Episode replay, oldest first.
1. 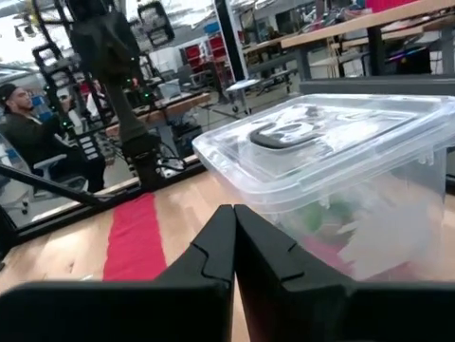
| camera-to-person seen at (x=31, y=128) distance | 2.4 metres. |
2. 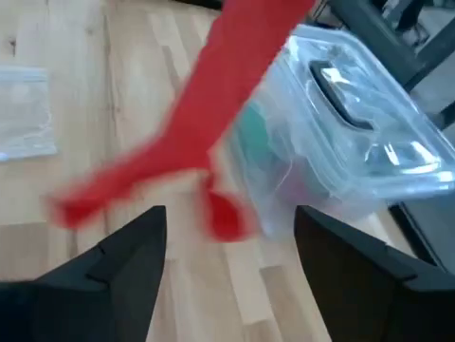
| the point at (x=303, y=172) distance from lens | 0.3 metres. |
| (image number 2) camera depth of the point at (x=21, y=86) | 0.4 metres. |
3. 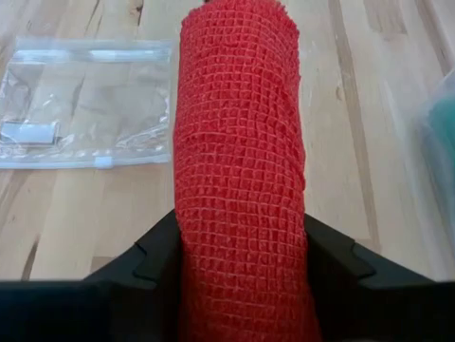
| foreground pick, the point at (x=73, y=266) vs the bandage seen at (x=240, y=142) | The bandage seen at (x=240, y=142). |
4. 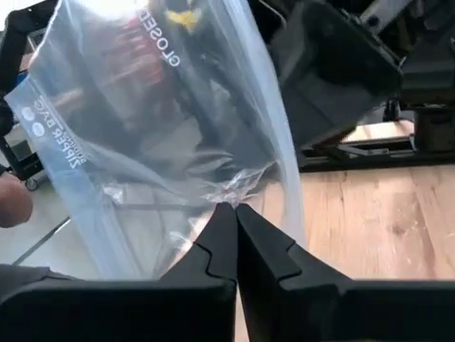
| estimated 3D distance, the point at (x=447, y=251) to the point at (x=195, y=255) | 0.4 metres. |
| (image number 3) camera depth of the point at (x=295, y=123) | 0.1 metres. |
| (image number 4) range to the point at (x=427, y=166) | 0.5 metres. |
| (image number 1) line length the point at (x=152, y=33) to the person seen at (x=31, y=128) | 2.5 metres. |
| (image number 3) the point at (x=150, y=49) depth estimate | 0.3 metres. |
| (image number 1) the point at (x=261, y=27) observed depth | 5.3 metres. |
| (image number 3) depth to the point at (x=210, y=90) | 0.1 metres. |
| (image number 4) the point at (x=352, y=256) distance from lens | 0.4 metres. |
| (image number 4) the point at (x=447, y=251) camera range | 0.3 metres. |
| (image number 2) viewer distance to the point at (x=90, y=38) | 0.5 metres. |
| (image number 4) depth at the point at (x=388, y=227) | 0.4 metres. |
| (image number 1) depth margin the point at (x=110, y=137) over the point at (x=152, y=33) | 1.8 metres. |
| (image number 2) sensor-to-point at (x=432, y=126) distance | 0.4 metres. |
